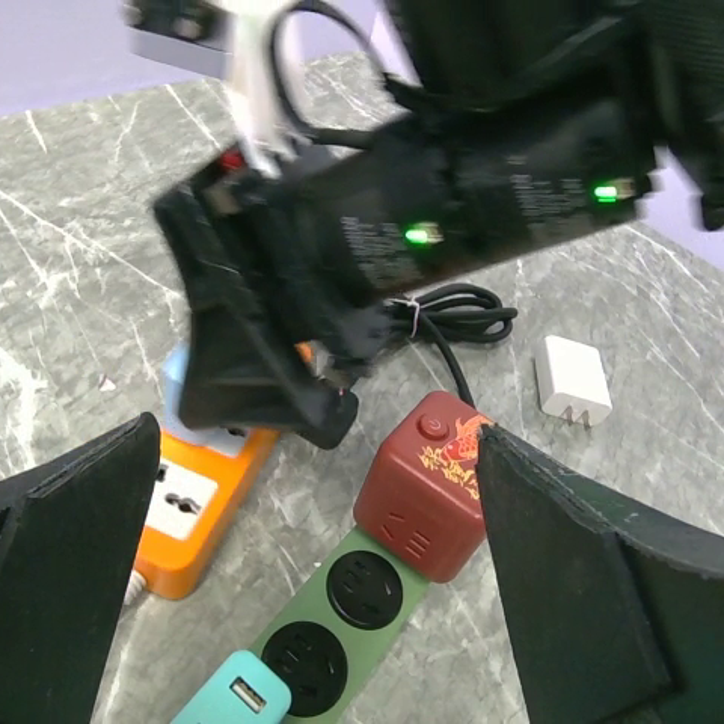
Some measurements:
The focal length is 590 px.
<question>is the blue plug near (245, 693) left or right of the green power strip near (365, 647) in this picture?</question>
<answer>left</answer>
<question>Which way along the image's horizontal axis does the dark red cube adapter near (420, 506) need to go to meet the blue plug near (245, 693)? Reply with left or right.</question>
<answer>left</answer>
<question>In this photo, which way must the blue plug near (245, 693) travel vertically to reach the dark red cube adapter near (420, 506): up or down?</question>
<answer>up</answer>
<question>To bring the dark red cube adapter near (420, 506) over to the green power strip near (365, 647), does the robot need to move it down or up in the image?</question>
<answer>down</answer>
